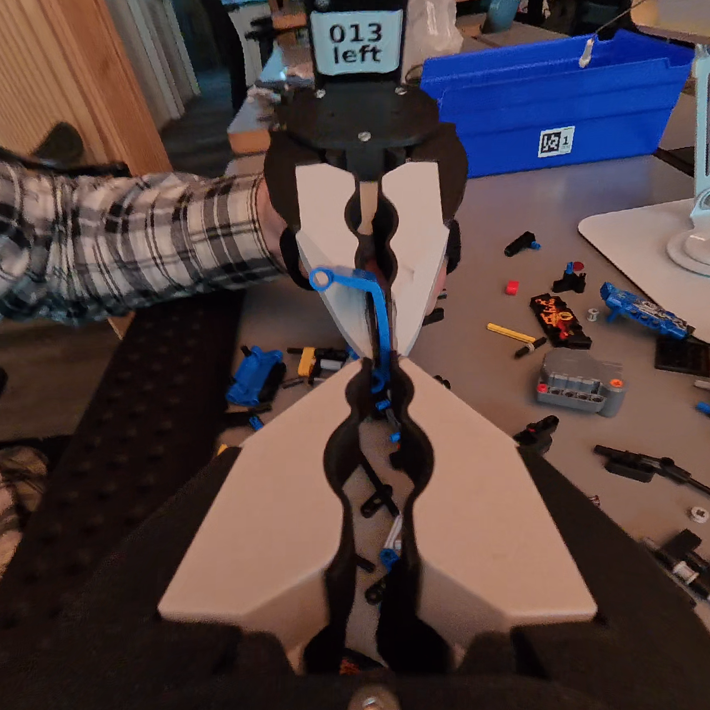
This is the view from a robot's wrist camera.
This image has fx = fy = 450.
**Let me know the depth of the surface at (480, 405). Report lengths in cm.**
29.1cm

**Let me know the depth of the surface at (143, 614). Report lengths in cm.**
6.1cm

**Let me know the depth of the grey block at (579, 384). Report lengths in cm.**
26.5cm

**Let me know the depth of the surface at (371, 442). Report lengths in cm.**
28.1cm

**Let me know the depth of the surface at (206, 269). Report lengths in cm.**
36.2cm

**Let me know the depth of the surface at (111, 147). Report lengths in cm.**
72.1cm

